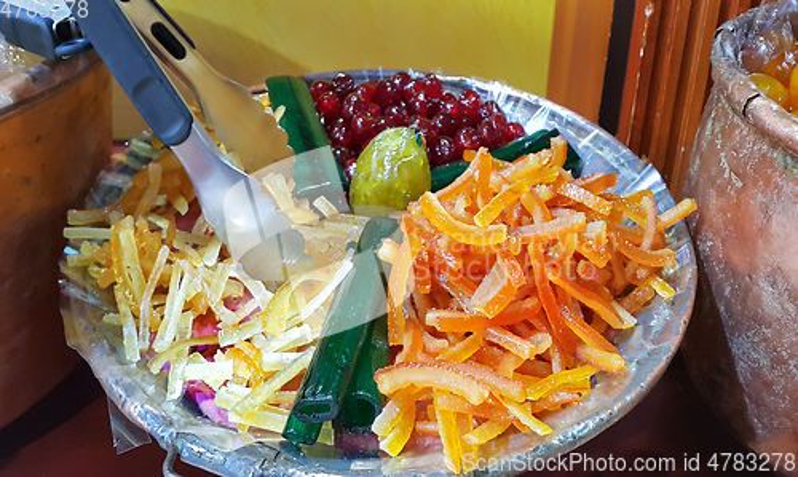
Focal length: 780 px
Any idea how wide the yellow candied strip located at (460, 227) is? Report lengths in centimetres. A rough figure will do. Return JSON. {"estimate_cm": 1}
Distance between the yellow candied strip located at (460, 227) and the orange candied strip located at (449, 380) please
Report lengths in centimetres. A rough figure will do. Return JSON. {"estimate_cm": 9}
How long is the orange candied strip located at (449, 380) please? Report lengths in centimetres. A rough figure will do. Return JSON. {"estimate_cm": 8}
